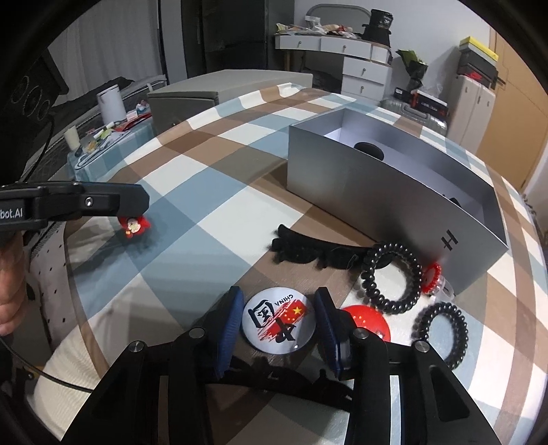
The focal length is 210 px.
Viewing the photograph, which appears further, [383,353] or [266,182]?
[266,182]

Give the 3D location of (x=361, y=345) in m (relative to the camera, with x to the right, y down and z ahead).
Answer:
(0.031, 0.041, 0.068)

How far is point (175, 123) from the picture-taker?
47.1cm

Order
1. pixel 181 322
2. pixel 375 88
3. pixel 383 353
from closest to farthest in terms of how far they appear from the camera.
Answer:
pixel 383 353 < pixel 181 322 < pixel 375 88

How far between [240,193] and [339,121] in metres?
0.131

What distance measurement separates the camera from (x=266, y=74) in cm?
46.9

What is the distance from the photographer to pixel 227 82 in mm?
394

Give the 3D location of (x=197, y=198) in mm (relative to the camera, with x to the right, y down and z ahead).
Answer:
(-78, -37, 187)

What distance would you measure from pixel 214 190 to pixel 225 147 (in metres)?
0.093

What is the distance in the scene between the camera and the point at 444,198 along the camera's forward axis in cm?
9.7

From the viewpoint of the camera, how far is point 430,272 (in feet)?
0.405

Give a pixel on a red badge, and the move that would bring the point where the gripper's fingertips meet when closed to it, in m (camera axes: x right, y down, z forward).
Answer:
[368,322], offset (0.051, 0.013, -0.021)

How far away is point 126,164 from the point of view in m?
0.238

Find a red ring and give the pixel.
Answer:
[433,277]

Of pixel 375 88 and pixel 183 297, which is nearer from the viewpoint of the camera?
pixel 183 297

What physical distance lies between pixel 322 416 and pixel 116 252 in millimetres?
197

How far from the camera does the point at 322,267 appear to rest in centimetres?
14.2

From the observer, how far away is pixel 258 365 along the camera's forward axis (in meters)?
0.098

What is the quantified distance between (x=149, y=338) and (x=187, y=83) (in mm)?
670

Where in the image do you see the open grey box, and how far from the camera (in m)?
[377, 195], 0.131 m
